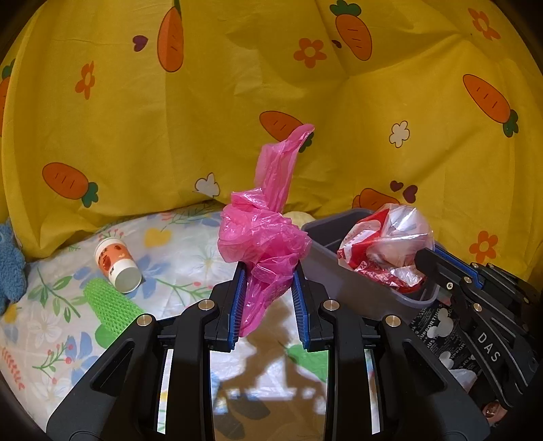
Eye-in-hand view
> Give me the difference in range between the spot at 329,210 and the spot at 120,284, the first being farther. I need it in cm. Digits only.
39.0
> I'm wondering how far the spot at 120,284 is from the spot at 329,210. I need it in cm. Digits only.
58.6
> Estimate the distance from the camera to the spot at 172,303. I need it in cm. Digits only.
26.2
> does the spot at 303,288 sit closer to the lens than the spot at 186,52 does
yep
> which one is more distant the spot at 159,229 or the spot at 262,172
spot at 159,229
